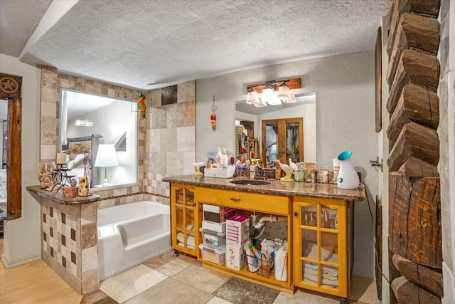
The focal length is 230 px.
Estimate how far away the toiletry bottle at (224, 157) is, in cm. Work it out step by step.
Opposite edges: (225, 148), (224, 166)
Actual size ≈ 21.3 cm
Size in the image = √((225 - 224)² + (166 - 148)²) = 18 px
Depth = focal length × actual size / size in the image = 230 × 21.3 / 18 = 272.2 cm
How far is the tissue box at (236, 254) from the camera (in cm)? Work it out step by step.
Opposite edges: (235, 243), (235, 270)
Actual size ≈ 24.2 cm
Size in the image = 270 - 243 = 27 px
Depth = focal length × actual size / size in the image = 230 × 24.2 / 27 = 206.1 cm
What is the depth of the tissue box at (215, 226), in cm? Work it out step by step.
Opposite edges: (201, 225), (225, 227)
Actual size ≈ 22.4 cm
Size in the image = √((225 - 201)² + (227 - 225)²) = 24 px
Depth = focal length × actual size / size in the image = 230 × 22.4 / 24 = 214.7 cm
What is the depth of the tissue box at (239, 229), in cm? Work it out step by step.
Opposite edges: (237, 215), (237, 244)
Actual size ≈ 26.5 cm
Size in the image = 244 - 215 = 29 px
Depth = focal length × actual size / size in the image = 230 × 26.5 / 29 = 210.2 cm
